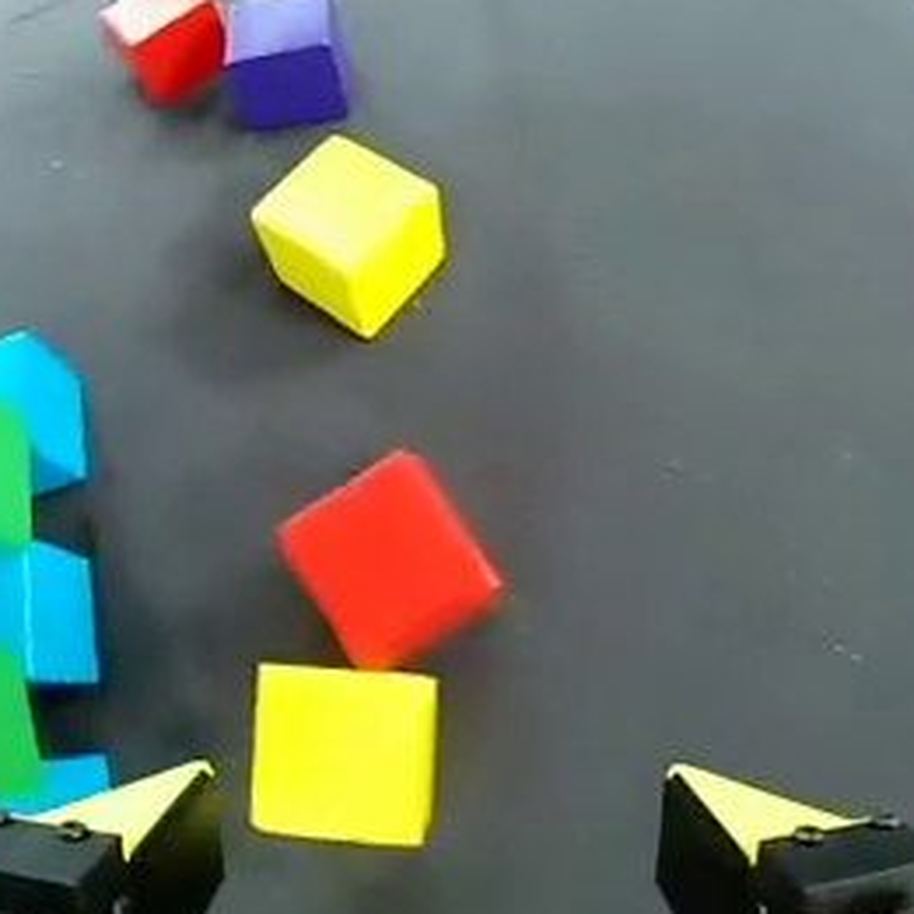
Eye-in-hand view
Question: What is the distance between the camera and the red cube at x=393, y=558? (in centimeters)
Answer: Looks like 13.2 cm.

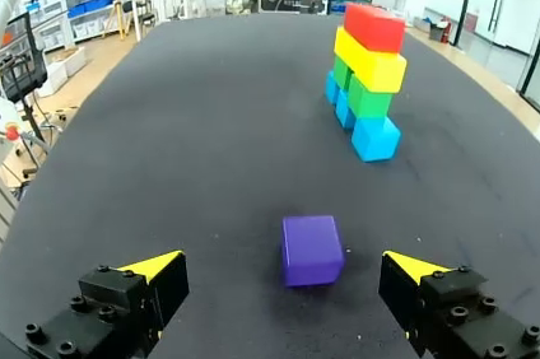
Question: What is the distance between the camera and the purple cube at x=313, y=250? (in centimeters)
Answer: Looks like 13.4 cm.

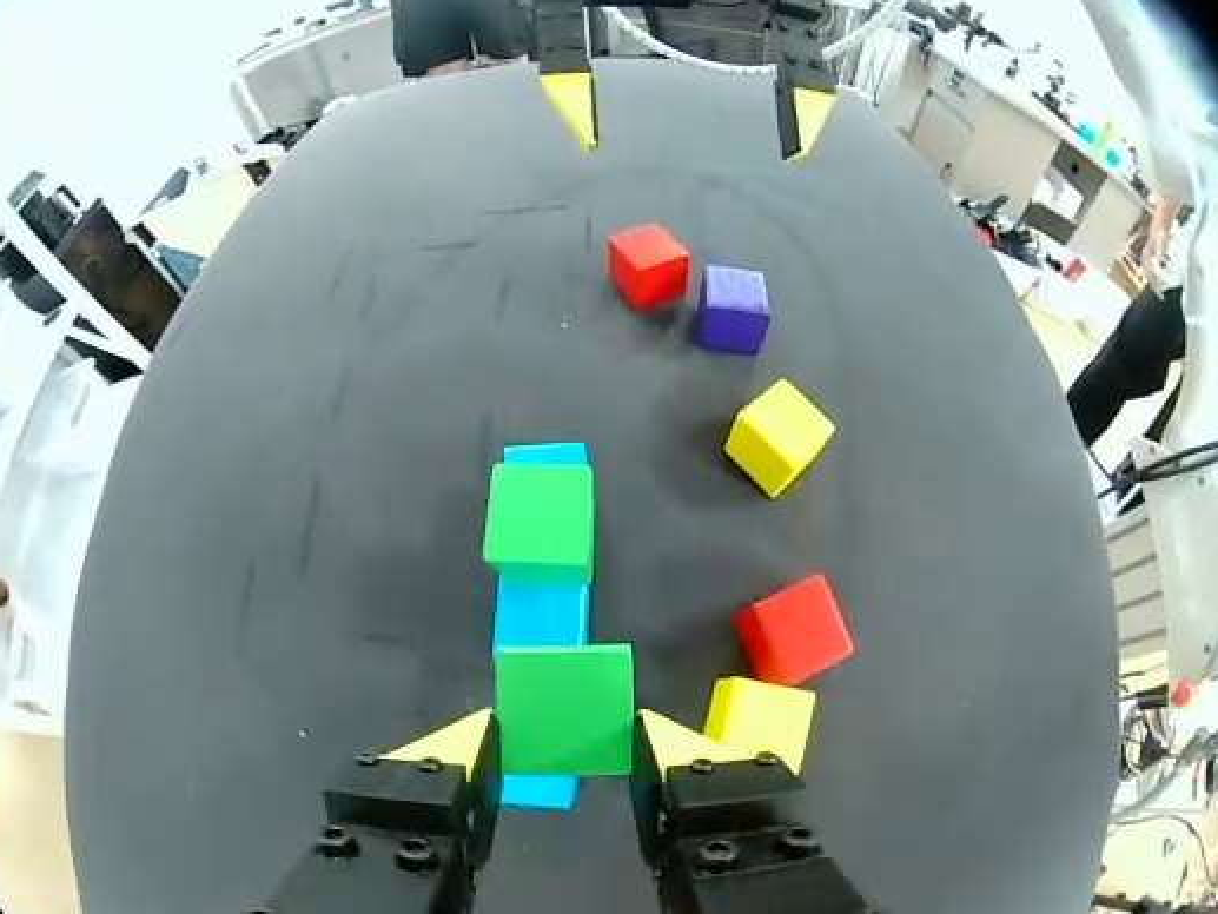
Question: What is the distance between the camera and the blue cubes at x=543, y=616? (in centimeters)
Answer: Looks like 16.1 cm.

